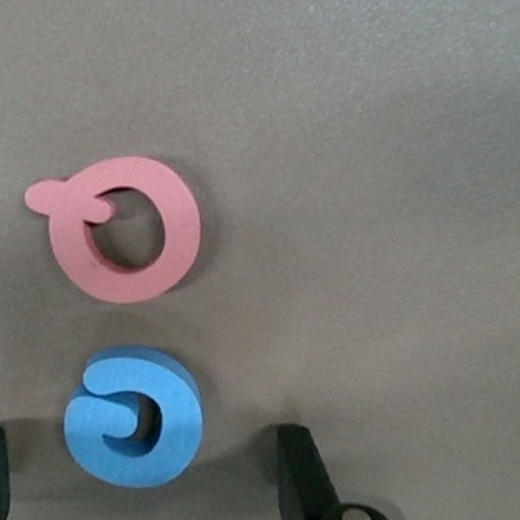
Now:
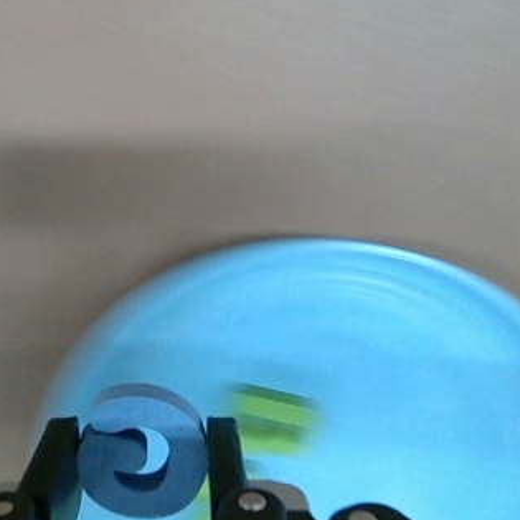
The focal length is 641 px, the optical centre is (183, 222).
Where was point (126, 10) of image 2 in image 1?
out of view
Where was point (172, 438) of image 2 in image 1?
moved
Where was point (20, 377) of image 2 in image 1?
out of view
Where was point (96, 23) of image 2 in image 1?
out of view
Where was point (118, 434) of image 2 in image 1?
moved
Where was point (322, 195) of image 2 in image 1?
out of view
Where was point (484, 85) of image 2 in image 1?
out of view
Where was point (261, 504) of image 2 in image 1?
on the gripper
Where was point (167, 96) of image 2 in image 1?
out of view
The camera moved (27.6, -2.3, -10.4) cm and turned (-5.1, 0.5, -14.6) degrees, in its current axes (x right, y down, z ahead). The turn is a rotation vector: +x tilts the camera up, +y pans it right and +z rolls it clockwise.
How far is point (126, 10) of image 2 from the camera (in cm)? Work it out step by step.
Same point in image 1: out of view, so can't triangulate
Depth by eye ≈ 21.4 cm
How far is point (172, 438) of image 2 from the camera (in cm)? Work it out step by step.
Same point in image 1: it moved, so can't triangulate
Depth by eye ≈ 14.5 cm
